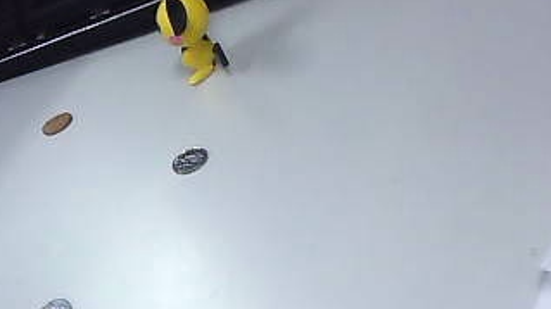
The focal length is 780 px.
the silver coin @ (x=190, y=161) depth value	39.0 cm
